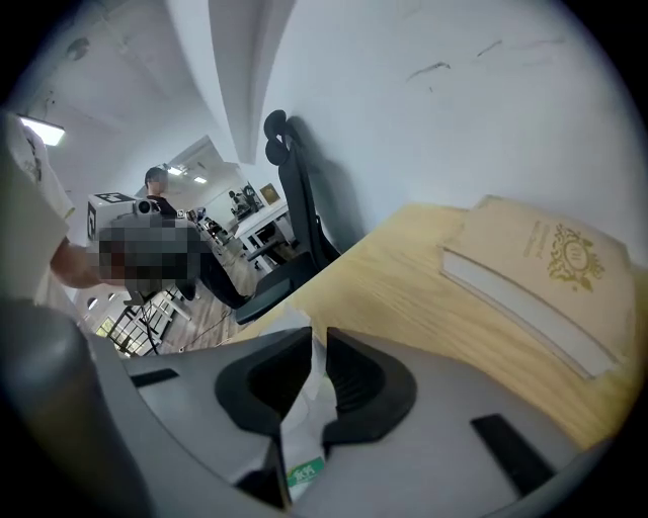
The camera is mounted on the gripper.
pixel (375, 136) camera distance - 29.8 centimeters
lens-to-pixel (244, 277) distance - 245.2 centimeters
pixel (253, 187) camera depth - 199.5 centimeters
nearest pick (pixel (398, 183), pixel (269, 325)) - pixel (269, 325)
